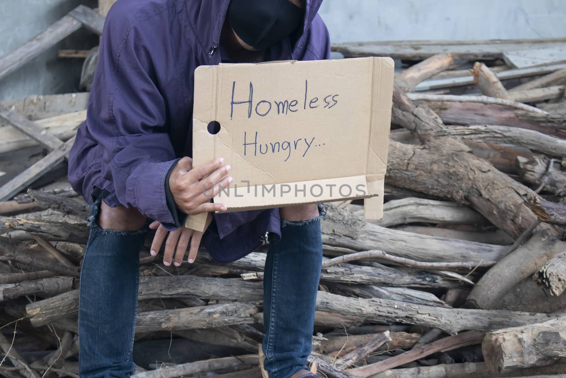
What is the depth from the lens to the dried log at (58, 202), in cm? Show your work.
Edge pixels: (27, 192), (90, 211)
Physical size parallel to the image plane ≈ 27.7 cm
Apparent size = √((90 − 27)² + (211 − 192)²) = 66 px
Focal length ≈ 470 px
Depth = focal length × physical size / apparent size = 470 × 27.7 / 66 = 197.3 cm
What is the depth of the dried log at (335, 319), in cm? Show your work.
Edge pixels: (314, 317), (362, 323)
Physical size parallel to the image plane ≈ 21.4 cm
Apparent size = √((362 − 314)² + (323 − 317)²) = 48 px
Depth = focal length × physical size / apparent size = 470 × 21.4 / 48 = 209.5 cm
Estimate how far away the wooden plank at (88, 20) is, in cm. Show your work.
Edge pixels: (69, 12), (102, 32)
Physical size parallel to the image plane ≈ 26.9 cm
Apparent size = √((102 − 69)² + (32 − 12)²) = 39 px
Depth = focal length × physical size / apparent size = 470 × 26.9 / 39 = 324.2 cm
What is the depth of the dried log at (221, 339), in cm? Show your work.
Edge pixels: (173, 331), (257, 348)
Physical size parallel to the image plane ≈ 37.8 cm
Apparent size = √((257 − 173)² + (348 − 331)²) = 86 px
Depth = focal length × physical size / apparent size = 470 × 37.8 / 86 = 206.6 cm
